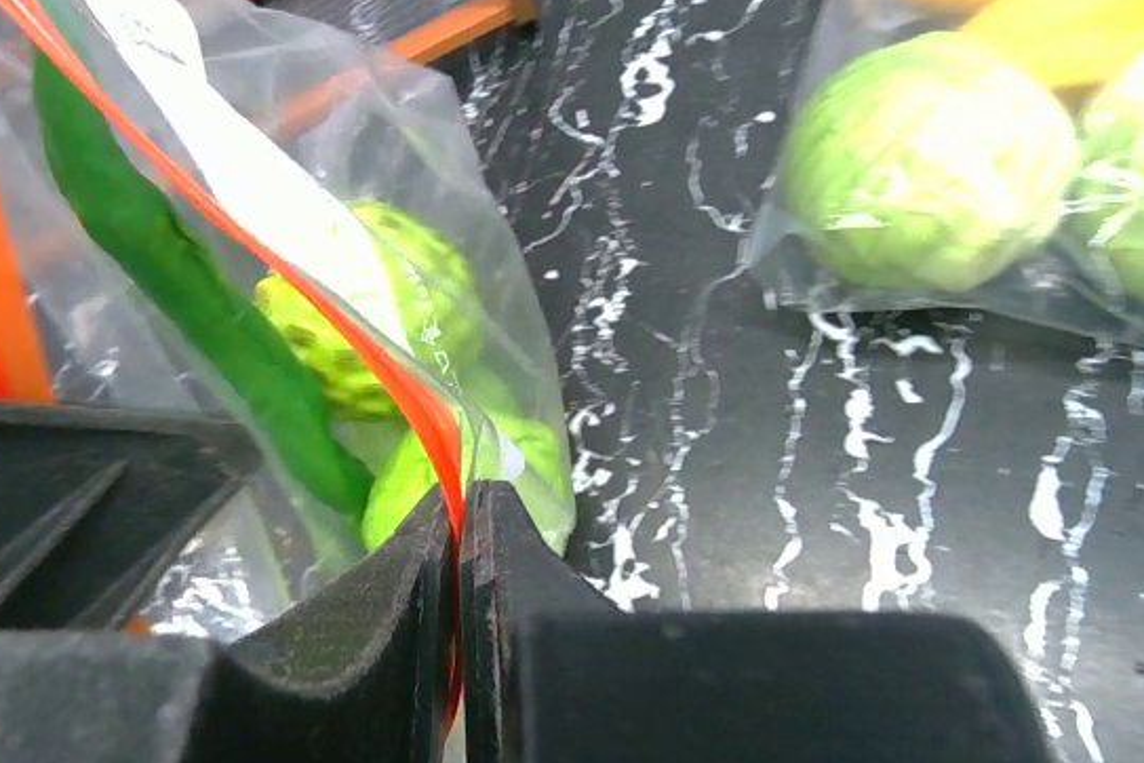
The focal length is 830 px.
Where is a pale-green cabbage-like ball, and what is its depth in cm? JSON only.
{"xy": [919, 154], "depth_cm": 27.1}
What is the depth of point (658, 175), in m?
0.399
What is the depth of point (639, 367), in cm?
37.1
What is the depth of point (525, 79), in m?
0.444
